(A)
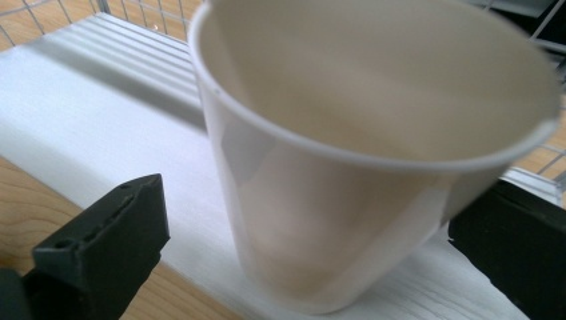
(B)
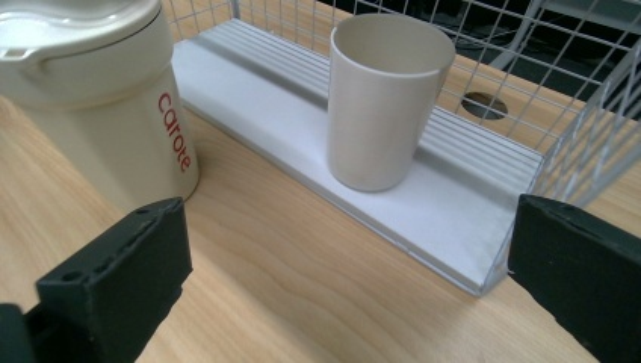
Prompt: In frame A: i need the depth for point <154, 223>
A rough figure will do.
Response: Roughly 75 millimetres from the viewpoint.

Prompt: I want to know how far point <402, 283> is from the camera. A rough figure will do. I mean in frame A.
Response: The depth is 131 millimetres.

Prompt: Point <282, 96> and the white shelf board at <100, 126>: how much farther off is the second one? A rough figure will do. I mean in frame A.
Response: About 75 millimetres further away.

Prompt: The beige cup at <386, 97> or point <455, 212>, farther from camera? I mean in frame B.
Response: Point <455, 212>, I'd say.

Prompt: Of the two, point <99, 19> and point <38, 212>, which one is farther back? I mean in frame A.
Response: Point <99, 19> is the farther one.

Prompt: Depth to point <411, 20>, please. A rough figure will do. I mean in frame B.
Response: About 204 millimetres from the camera.

